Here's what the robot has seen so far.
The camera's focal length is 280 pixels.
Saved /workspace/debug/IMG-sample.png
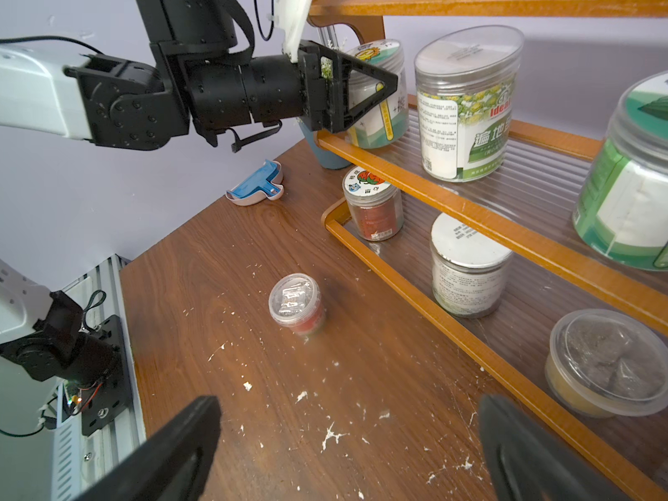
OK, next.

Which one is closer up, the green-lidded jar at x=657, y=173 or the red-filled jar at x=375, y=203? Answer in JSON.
{"answer": "green-lidded jar"}
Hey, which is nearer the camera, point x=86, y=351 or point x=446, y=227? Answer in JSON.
{"answer": "point x=446, y=227"}
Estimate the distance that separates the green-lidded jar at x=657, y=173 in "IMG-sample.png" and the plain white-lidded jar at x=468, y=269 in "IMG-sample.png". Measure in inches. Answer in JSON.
{"answer_in": 5.8}
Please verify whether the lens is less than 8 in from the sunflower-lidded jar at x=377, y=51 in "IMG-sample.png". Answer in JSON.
{"answer": false}
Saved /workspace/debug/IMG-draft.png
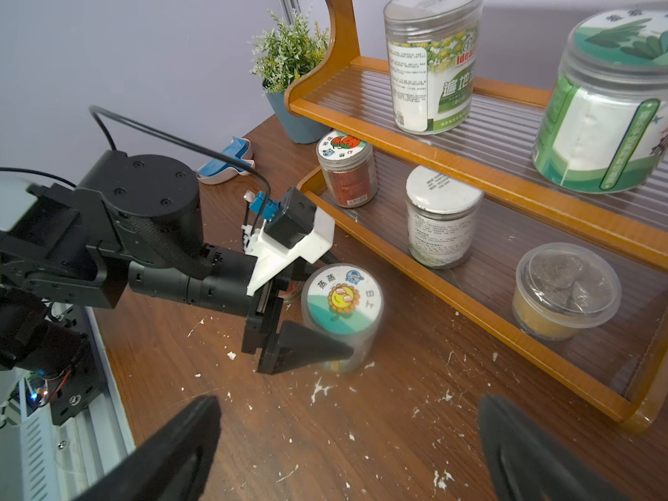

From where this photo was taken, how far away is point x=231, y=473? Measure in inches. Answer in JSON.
{"answer_in": 12.0}
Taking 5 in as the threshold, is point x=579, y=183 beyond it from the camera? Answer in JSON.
{"answer": true}
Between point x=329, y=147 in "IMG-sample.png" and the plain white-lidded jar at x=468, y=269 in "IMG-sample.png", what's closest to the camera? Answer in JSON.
{"answer": "plain white-lidded jar at x=468, y=269 in \"IMG-sample.png\""}
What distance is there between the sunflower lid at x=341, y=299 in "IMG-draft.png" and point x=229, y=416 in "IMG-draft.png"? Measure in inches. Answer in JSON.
{"answer_in": 8.0}
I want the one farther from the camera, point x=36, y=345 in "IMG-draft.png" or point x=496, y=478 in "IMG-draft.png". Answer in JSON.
{"answer": "point x=36, y=345 in \"IMG-draft.png\""}
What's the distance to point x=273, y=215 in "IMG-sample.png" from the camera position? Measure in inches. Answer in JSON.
{"answer_in": 24.5}
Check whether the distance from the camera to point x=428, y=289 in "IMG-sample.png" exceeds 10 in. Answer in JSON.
{"answer": true}
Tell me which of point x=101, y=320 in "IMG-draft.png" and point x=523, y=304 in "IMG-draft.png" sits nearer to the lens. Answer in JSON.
{"answer": "point x=523, y=304 in \"IMG-draft.png\""}
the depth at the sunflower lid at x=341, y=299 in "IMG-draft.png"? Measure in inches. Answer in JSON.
{"answer_in": 11.3}
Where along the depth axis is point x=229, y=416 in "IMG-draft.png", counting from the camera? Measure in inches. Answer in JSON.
{"answer_in": 13.4}
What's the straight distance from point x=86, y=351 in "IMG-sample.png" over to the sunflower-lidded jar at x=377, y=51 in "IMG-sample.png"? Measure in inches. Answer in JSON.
{"answer_in": 22.4}
